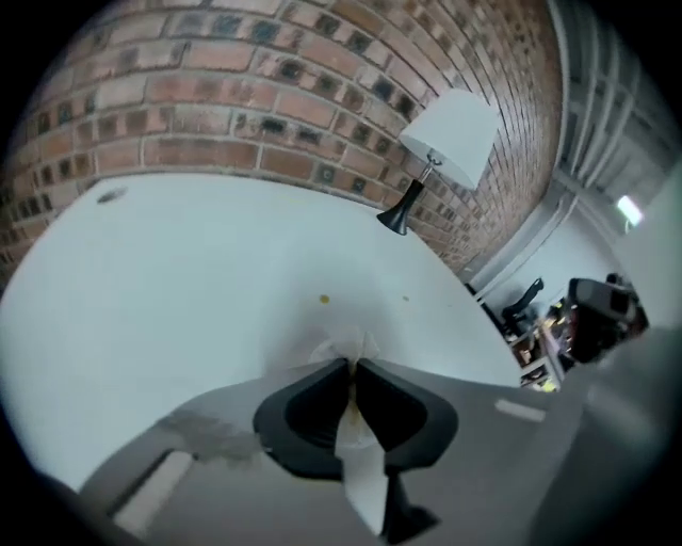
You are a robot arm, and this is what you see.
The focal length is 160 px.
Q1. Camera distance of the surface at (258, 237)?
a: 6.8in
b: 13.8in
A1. a

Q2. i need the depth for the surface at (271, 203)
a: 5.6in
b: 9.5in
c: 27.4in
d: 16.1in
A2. b

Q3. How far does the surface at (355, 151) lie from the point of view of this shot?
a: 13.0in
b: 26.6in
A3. a

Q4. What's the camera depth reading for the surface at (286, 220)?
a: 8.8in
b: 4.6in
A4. a

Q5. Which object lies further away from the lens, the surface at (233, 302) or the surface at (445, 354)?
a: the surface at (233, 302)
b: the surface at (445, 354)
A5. b

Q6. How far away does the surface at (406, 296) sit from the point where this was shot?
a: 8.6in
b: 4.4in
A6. a

